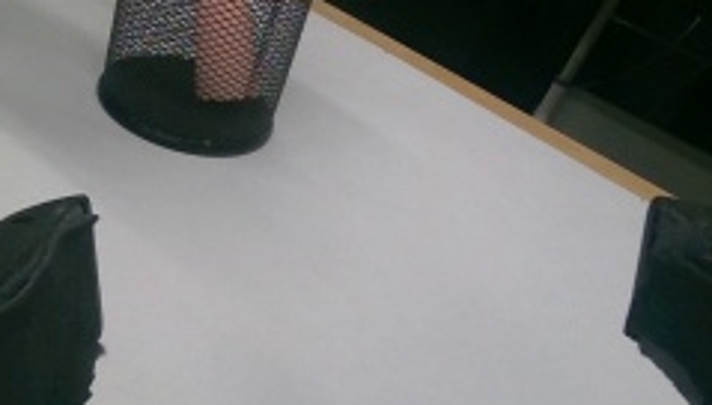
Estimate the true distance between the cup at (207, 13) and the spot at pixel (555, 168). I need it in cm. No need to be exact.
25 cm

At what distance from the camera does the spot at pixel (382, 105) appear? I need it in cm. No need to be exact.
39 cm

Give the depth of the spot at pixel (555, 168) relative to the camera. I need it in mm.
411 mm

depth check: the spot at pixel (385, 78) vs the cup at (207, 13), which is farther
The spot at pixel (385, 78)

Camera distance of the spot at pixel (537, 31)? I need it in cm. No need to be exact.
168 cm

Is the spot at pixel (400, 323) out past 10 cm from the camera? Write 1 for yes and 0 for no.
1

